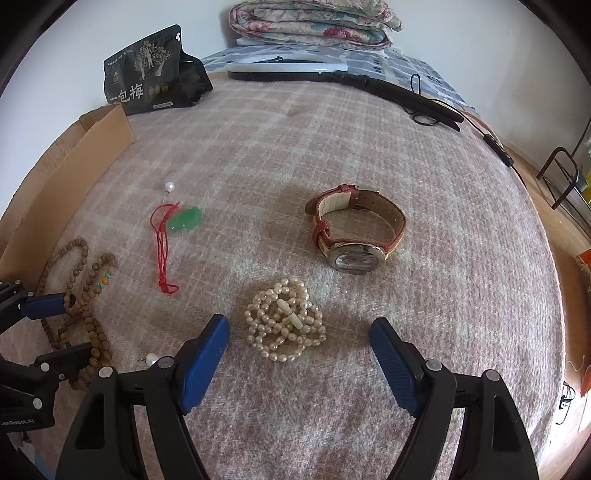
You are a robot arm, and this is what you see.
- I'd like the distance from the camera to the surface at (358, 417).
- 9.4 cm
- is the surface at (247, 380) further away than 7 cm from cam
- Yes
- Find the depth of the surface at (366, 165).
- 18.4 cm
